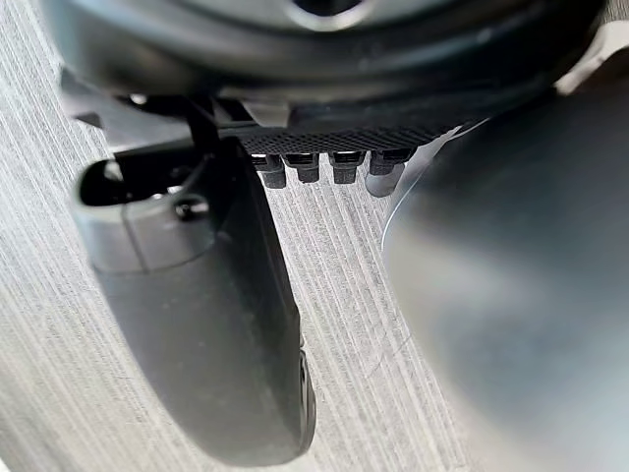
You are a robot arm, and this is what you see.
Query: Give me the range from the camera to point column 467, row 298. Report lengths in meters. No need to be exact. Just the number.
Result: 0.09
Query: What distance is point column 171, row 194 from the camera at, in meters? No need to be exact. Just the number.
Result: 0.05
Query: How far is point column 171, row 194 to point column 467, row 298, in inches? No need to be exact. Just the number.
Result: 3
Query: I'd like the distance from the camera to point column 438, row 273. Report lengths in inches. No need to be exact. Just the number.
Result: 4
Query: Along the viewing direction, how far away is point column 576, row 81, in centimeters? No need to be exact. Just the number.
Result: 8
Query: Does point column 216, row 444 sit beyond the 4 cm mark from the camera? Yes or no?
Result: yes
